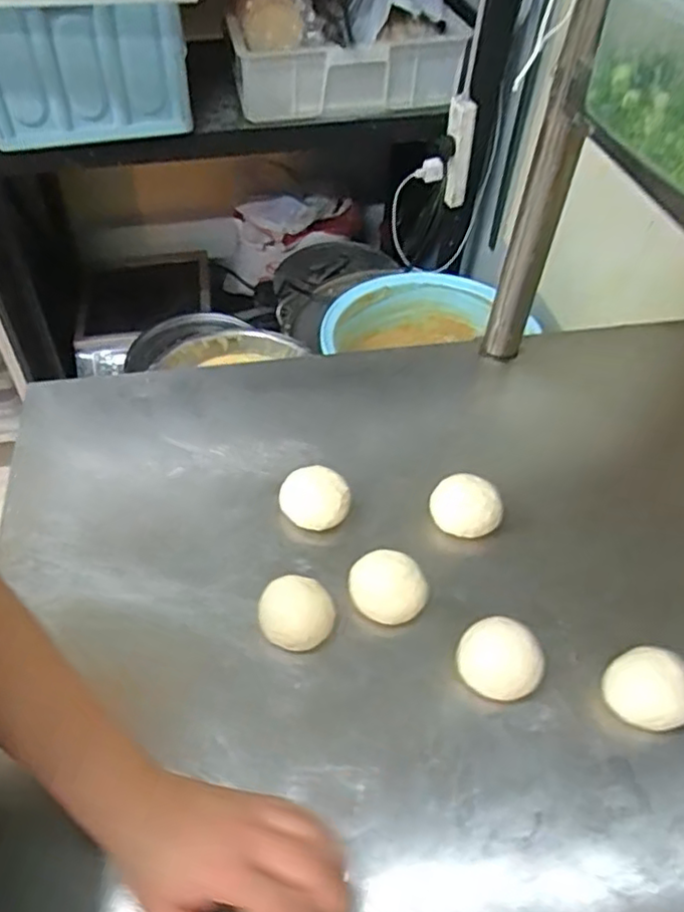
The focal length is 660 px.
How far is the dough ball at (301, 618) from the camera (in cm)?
51.1
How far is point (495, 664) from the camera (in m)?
0.451
